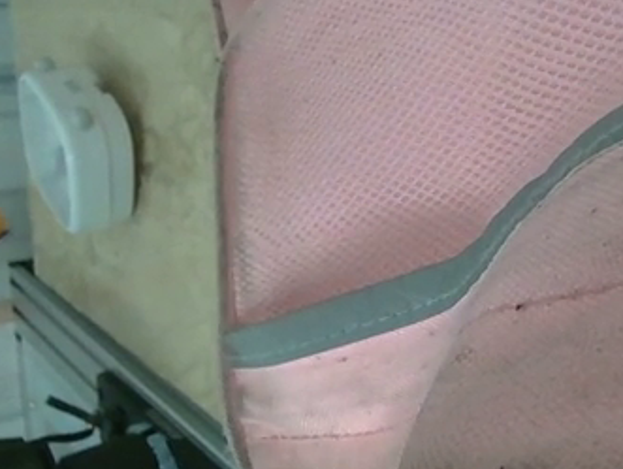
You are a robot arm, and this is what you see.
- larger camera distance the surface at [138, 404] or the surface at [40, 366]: The surface at [40, 366]
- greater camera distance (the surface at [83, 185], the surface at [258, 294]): The surface at [83, 185]
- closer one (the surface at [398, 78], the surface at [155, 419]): The surface at [398, 78]
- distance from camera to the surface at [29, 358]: 77.0 cm
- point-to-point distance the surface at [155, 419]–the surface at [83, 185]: 17.6 cm
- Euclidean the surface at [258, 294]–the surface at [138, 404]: 40.0 cm
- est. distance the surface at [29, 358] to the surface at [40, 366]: 3.7 cm
